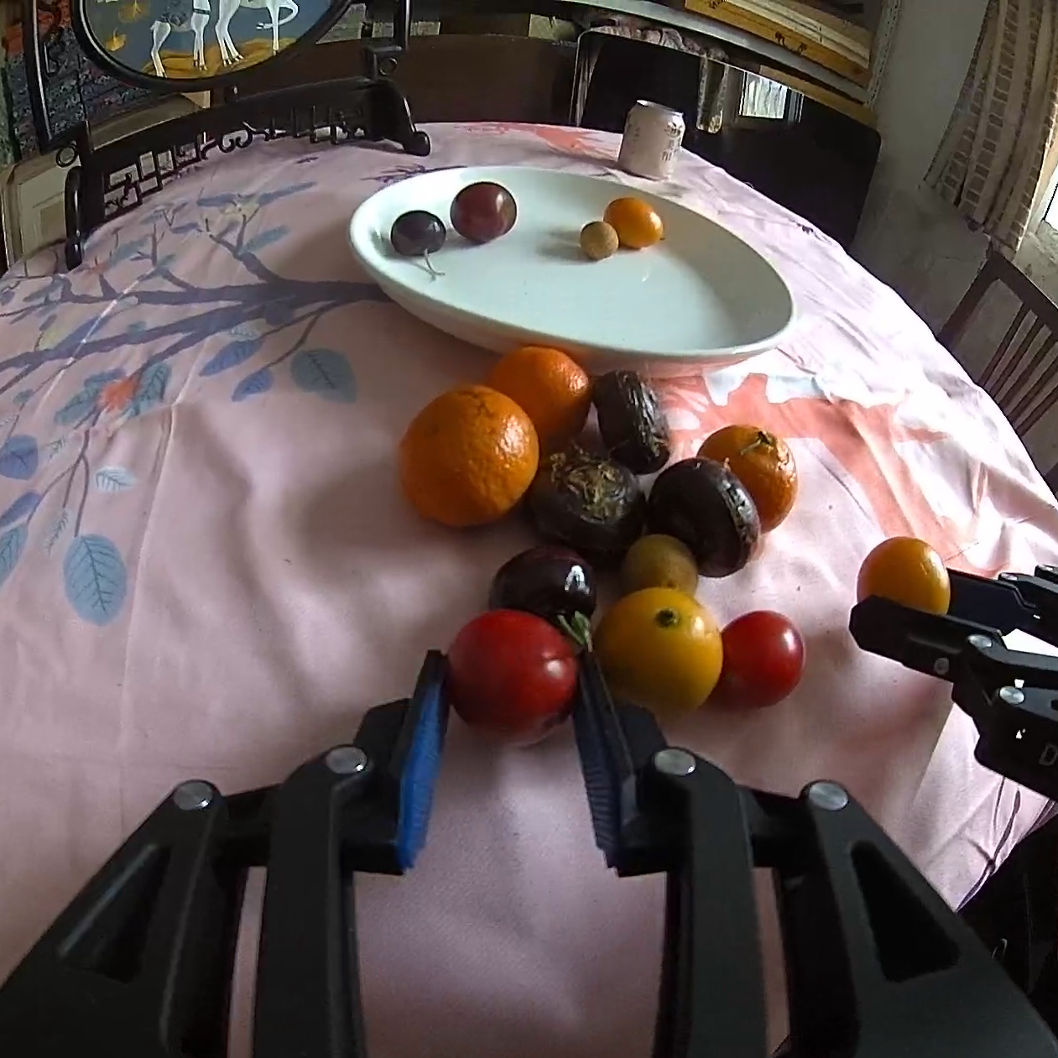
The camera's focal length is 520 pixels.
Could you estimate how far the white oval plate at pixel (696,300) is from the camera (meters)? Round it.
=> It's roughly 0.27 m from the lens.
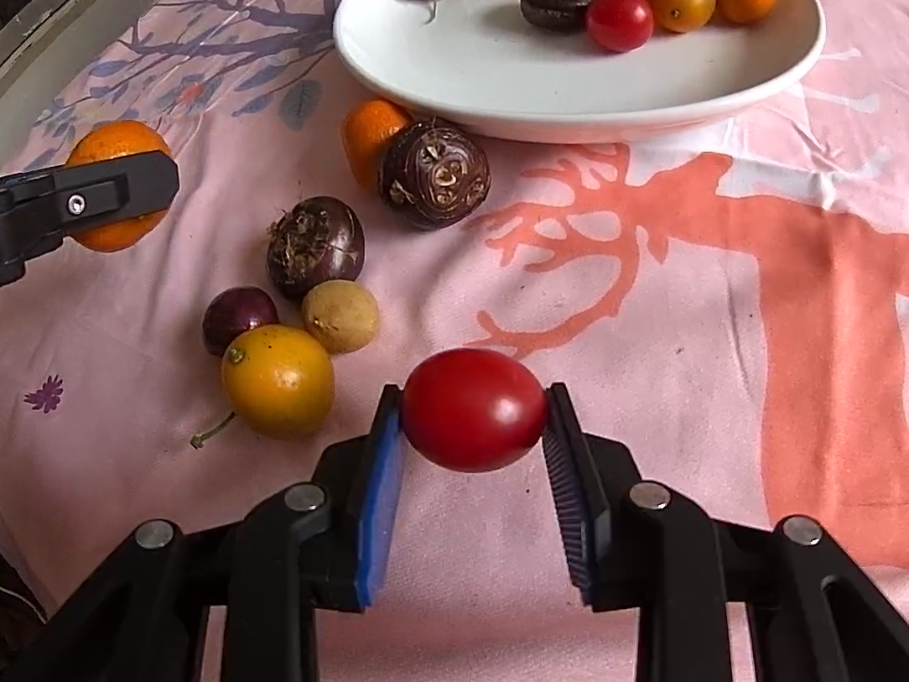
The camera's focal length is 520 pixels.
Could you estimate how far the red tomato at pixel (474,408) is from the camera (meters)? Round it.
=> It's roughly 0.10 m from the lens.
